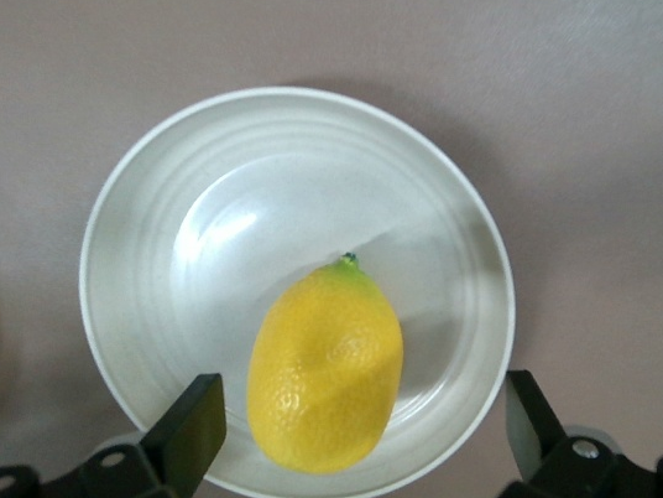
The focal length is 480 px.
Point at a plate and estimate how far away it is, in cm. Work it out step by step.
Location: (259, 183)
Edges: (81, 292), (512, 292)
Span in the image = 512 − 81 = 431 px
Physical span ≈ 20.0 cm
Distance = focal length × physical span ÷ span in the image = 480 × 20.0 ÷ 431 = 22.3 cm
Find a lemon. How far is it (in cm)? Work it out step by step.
Location: (327, 356)
Edges: (310, 473), (340, 258)
Span in the image = √((340 − 310)² + (473 − 258)²) = 217 px
Physical span ≈ 8.4 cm
Distance = focal length × physical span ÷ span in the image = 480 × 8.4 ÷ 217 = 18.6 cm
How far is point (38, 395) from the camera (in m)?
0.267
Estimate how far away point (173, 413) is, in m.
0.123
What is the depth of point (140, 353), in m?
0.237
